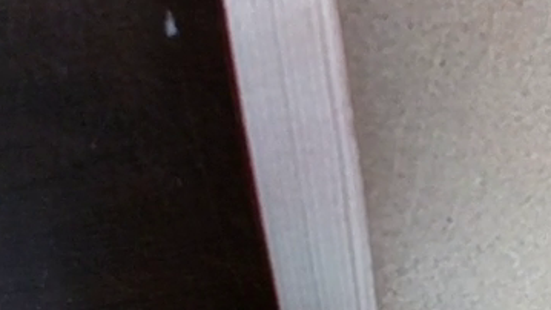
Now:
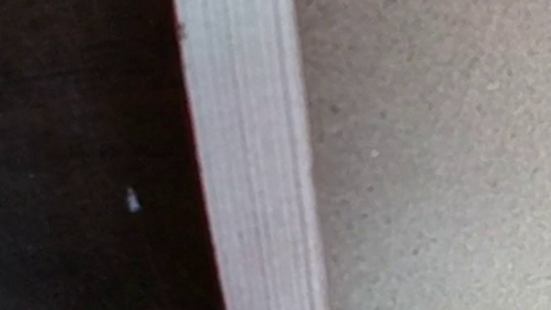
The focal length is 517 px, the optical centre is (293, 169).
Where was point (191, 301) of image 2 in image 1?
[221, 138]
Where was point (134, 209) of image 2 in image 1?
[171, 33]
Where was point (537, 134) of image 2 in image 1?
out of view
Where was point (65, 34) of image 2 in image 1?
out of view
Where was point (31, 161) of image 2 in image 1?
out of view
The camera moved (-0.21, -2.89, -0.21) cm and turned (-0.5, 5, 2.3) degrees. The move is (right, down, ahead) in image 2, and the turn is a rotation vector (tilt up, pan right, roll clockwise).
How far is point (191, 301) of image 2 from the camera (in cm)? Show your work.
In image 1: (221, 138)
Lens distortion: small
Corrected for the turn = (221, 138) rotated by (0.5, -5, -2.3) degrees = (173, 137)
Parallax in y = 137 - 301 = -164 px
Pixels from centre = 137 - 169 = -32 px
Depth = (focal length · move down - pixels from centre · move ahead) / parallax = (517 · (-2.89) - (-32) · (-0.21)) / (-164) = (-1494.13 - 6.72) / (-164) = -1500.85 / (-164) = 9.2 cm
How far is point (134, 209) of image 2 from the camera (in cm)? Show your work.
In image 1: (171, 33)
Lens distortion: too large to triangulate
Depth by eye ≈ 8.2 cm
